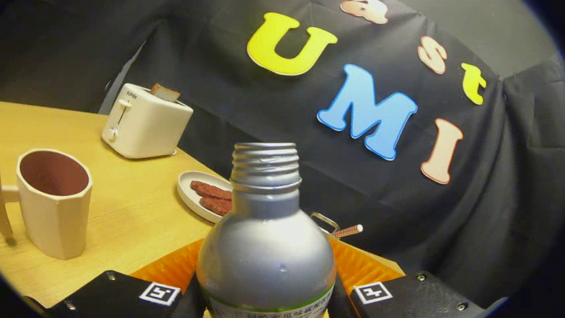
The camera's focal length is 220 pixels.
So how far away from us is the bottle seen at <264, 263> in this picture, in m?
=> 0.074
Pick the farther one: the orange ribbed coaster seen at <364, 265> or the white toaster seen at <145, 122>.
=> white toaster
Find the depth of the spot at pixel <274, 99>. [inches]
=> 28.3
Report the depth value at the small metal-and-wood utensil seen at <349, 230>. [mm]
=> 341
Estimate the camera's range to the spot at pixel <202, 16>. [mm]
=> 711
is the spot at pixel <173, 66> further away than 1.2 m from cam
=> Nope
